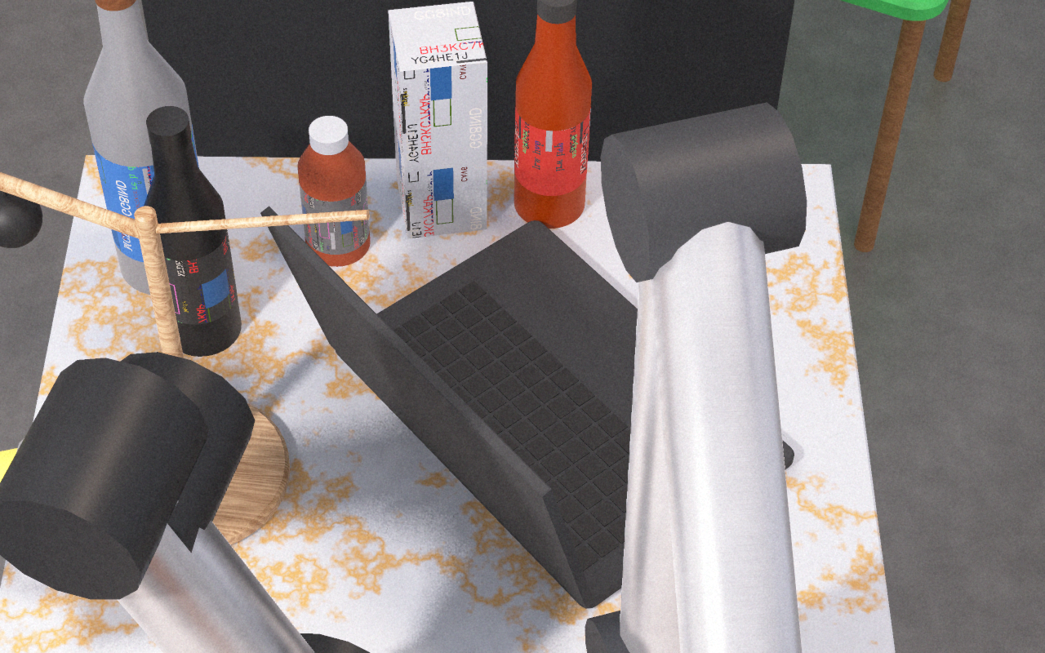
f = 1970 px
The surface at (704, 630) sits 0.9 m from the camera.
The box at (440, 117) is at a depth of 1.5 m.
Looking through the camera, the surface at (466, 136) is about 1.6 m away.
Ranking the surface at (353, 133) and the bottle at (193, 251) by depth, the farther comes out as the surface at (353, 133).
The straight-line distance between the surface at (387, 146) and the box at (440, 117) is 0.6 m.
